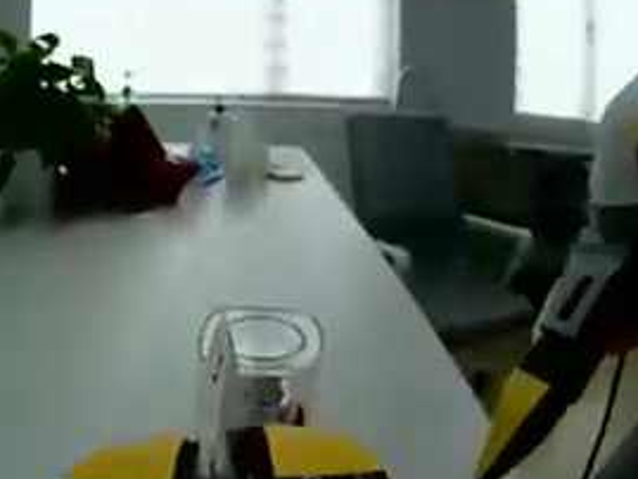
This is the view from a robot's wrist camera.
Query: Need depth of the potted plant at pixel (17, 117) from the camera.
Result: 2.3 feet from the camera.
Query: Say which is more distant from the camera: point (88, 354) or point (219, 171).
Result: Point (219, 171) is more distant.
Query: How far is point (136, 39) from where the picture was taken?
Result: About 7.0 feet.
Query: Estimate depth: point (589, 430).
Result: Close to 5.2 feet.
